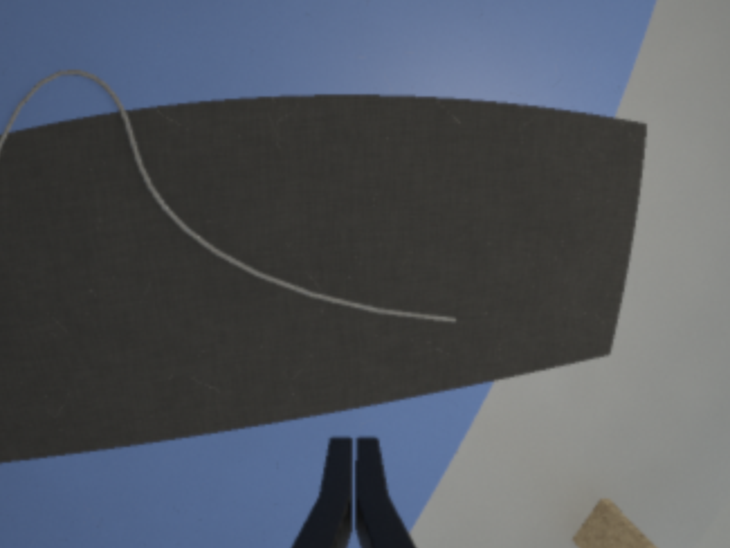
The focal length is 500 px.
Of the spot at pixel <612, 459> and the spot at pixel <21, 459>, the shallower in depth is the spot at pixel <21, 459>.
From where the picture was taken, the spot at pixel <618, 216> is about 16.1 in away.
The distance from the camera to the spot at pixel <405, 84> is 12.3 in.
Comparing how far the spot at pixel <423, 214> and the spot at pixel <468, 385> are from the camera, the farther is the spot at pixel <468, 385>.
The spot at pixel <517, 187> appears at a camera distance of 14.3 in.
